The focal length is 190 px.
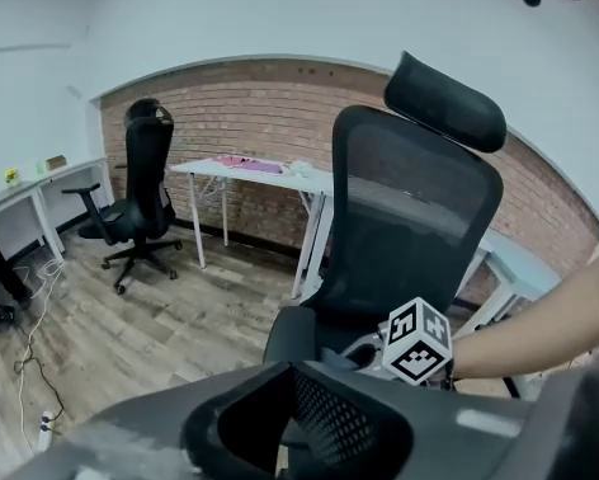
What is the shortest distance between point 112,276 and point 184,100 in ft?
4.74

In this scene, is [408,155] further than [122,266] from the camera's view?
No

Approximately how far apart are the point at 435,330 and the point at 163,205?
52.17 inches

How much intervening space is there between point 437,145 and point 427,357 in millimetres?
450

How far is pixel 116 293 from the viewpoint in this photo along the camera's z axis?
0.91 m

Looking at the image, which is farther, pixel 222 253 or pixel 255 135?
pixel 222 253

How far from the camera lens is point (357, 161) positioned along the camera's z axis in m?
0.40

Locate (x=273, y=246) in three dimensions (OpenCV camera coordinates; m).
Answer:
(-0.220, 0.058, 1.616)

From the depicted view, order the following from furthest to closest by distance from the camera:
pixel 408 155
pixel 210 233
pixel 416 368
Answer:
1. pixel 210 233
2. pixel 408 155
3. pixel 416 368

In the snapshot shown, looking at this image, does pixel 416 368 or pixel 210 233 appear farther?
pixel 210 233

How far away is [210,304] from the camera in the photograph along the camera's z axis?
103.6 cm

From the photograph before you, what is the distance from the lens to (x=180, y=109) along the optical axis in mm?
1250

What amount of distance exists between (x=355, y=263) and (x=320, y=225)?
1.371 feet

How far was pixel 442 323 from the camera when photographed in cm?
20.4

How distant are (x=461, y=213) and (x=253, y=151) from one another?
128.1 centimetres

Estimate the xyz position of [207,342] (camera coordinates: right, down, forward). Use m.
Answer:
(-0.469, 0.514, 0.820)

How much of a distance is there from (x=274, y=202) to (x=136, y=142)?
3.158 ft

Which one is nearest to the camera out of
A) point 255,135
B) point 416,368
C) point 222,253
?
point 416,368

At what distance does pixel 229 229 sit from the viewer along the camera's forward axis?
163.7 cm

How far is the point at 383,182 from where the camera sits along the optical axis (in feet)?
1.34

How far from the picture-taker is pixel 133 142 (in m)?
0.66

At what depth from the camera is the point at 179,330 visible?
831 mm

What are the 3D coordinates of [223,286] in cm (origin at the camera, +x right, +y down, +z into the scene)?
(-50.2, 30.2, 118.3)
